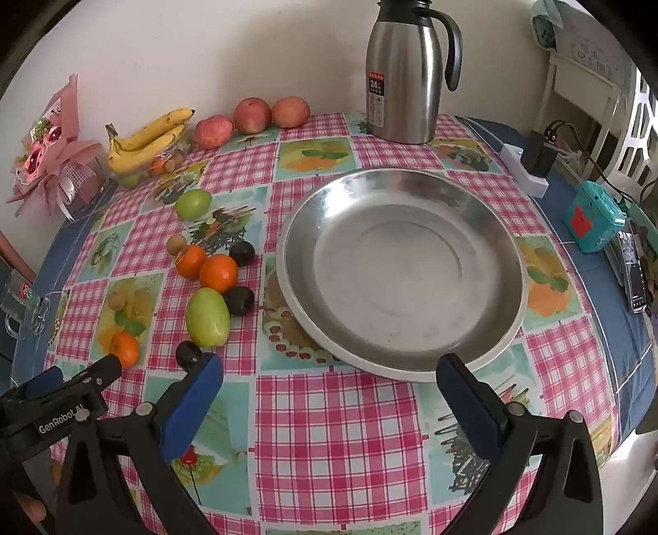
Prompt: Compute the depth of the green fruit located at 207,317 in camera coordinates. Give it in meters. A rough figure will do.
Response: Close to 0.19 m.

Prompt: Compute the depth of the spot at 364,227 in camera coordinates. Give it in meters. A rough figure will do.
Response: Close to 0.27 m.

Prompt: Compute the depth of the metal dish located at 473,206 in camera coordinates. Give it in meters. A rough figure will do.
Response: Close to 0.24 m.

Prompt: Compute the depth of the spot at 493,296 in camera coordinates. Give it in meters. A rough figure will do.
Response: Close to 0.20 m.

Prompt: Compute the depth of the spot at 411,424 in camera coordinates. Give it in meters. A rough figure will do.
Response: Close to 0.16 m.

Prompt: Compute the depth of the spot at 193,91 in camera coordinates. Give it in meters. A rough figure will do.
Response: Close to 0.36 m.

